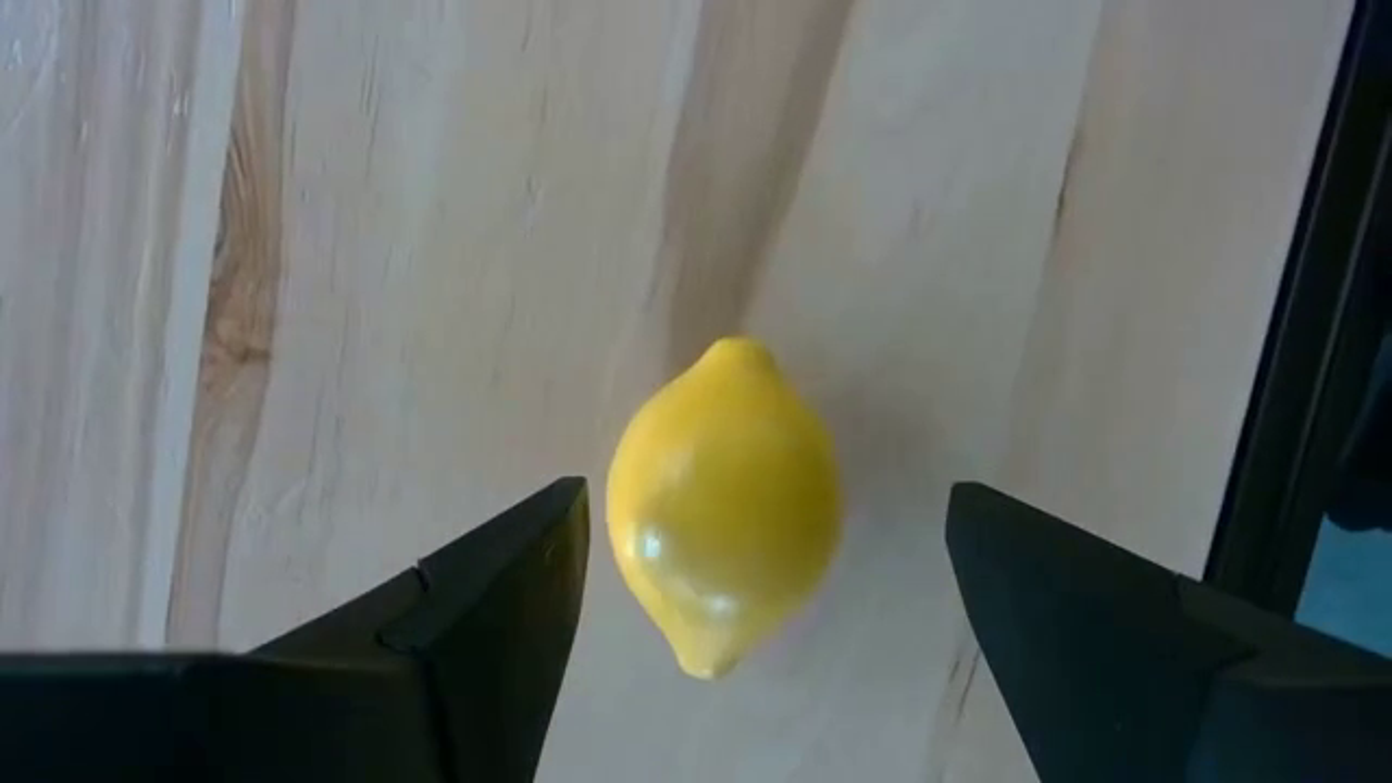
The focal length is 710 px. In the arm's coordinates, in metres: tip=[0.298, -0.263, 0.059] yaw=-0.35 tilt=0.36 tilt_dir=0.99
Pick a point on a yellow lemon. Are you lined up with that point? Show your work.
Yellow lemon: at (725, 505)
Going straight down, the gripper lands at: (758, 513)
Error right in the picture ≈ -0.006 m
Error up in the picture ≈ 0.001 m
Picture right, in the arm's axes = (cos(yaw), sin(yaw)) = (cos(-0.35), sin(-0.35)) = (0.939, -0.343)
Picture up, in the arm's axes = (-sin(yaw), cos(yaw)) = (0.343, 0.939)
Move = error right × picture right + error up × picture up = -0.006 × (0.939, -0.343) + 0.001 × (0.343, 0.939) = (-0.005, 0.003) m
Goal = tip + move = (0.298, -0.263) + (-0.005, 0.003) = (0.293, -0.260) m
Distance to move = √((-0.005)² + 0.003²) = 0.006 m
Lined up (within 0.02 m)? 0.006 < 0.02, so yes
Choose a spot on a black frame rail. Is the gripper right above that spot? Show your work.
Black frame rail: at (1306, 373)
Going straight down, the gripper lands at: (758, 513)
Error right in the picture ≈ 0.125 m
Error up in the picture ≈ 0.024 m
Picture right, in the arm's axes = (cos(yaw), sin(yaw)) = (cos(-0.35), sin(-0.35)) = (0.939, -0.343)
Picture up, in the arm's axes = (-sin(yaw), cos(yaw)) = (0.343, 0.939)
Move = error right × picture right + error up × picture up = 0.125 × (0.939, -0.343) + 0.024 × (0.343, 0.939) = (0.126, -0.020) m
Goal = tip + move = (0.298, -0.263) + (0.126, -0.020) = (0.424, -0.283) m
Distance to move = √(0.126² + (-0.020)²) = 0.128 m
Lined up (within 0.02 m)? 0.128 ≥ 0.02, so no
